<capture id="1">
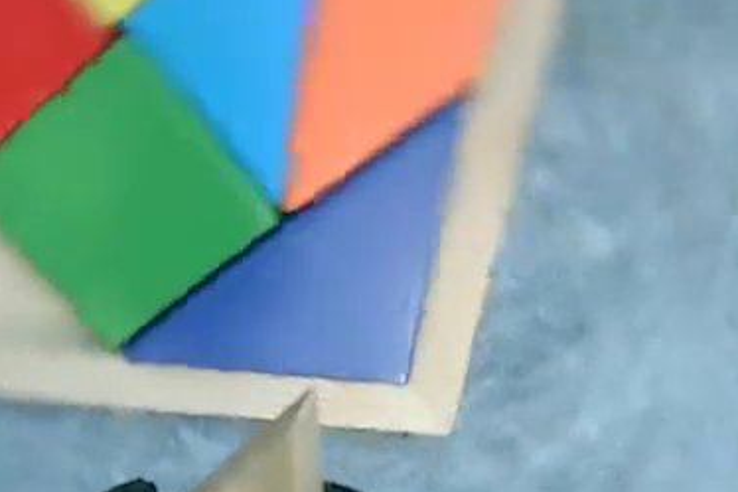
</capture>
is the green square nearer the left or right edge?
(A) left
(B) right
(A) left
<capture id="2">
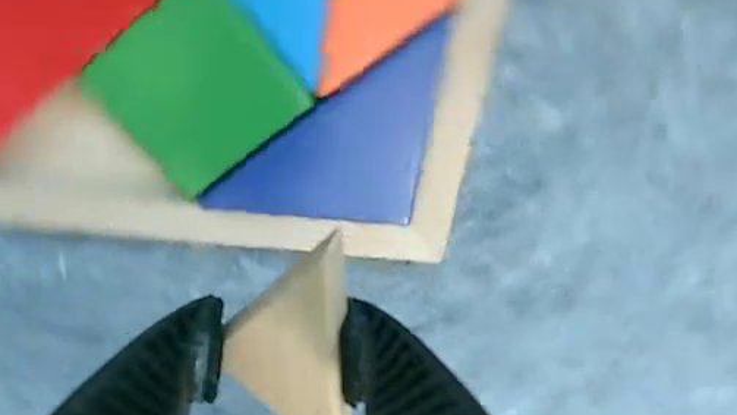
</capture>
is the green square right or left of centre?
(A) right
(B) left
(B) left
